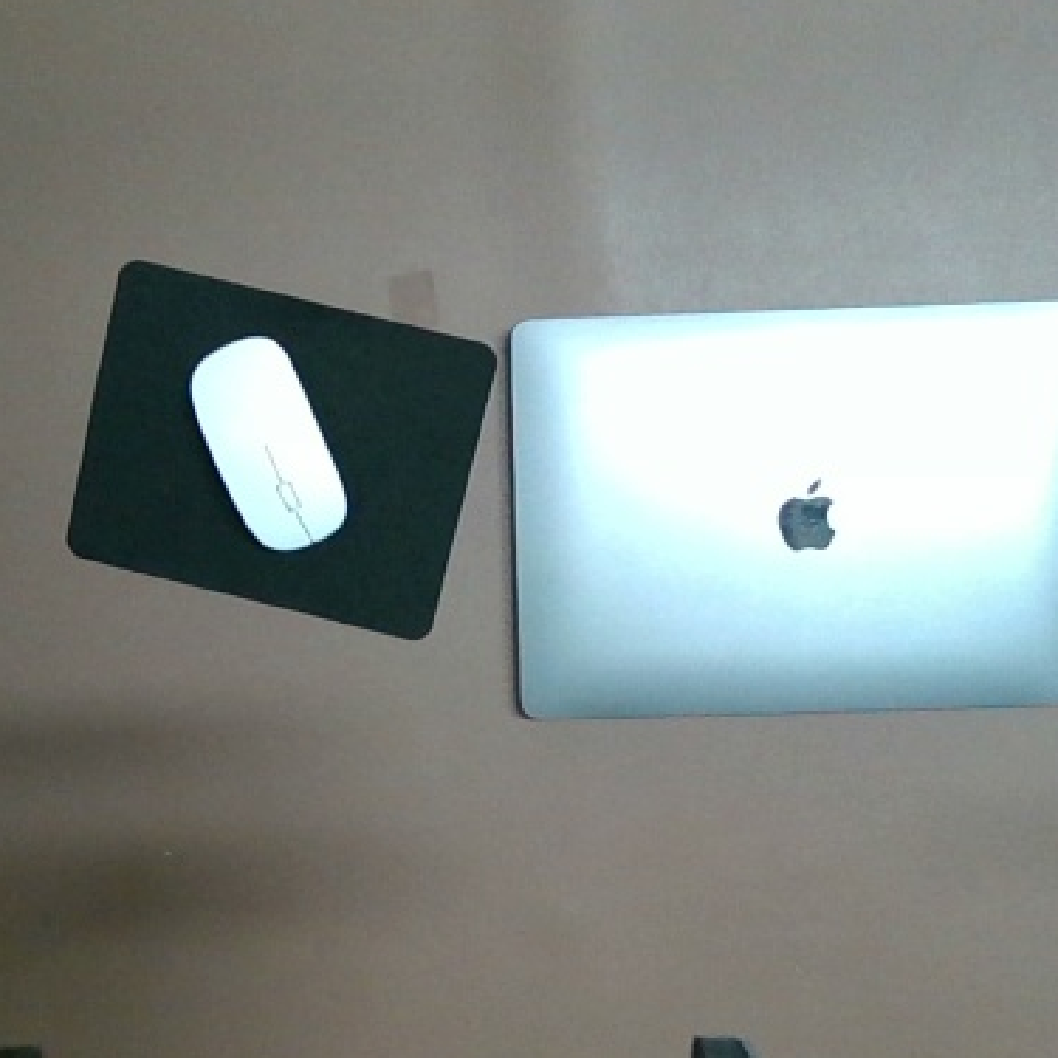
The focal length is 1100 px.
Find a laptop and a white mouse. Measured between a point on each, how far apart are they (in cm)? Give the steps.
Laptop: pixel (788, 512), depth ≈ 57.3 cm
White mouse: pixel (249, 399), depth ≈ 56.5 cm
Difference in the image plane ≈ 28.7 cm
Depth difference = 57.3 - 56.5 = 0.8 cm
Straight-line distance = √(difference in the image plane² + depth difference²) = √(28.7² + 0.8²) = 28.7 cm
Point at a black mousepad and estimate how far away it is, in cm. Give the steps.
Location: (399, 393)
Opposite edges: (94, 406), (462, 494)
Span in the image = √((462 - 94)² + (494 - 406)²) = 378 px
True span ≈ 20.5 cm
Depth = focal length · true span / span in the image = 1100 · 20.5 / 378 = 59.7 cm
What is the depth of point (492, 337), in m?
0.58
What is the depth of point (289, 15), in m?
0.56
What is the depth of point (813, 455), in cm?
56.9
